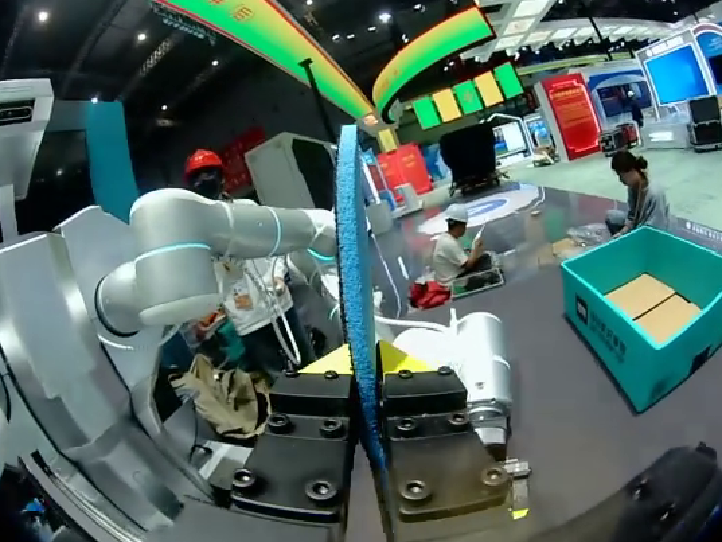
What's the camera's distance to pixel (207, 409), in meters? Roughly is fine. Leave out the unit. 1.1
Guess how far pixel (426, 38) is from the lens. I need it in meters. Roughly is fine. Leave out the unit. 5.4
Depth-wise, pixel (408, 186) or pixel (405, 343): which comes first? pixel (405, 343)
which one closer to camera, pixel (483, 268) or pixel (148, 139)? pixel (483, 268)
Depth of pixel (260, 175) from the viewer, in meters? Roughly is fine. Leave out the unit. 5.0
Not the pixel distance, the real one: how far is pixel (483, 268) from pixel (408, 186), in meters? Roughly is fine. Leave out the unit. 5.2
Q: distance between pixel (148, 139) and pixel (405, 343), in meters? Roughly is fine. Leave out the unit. 9.0
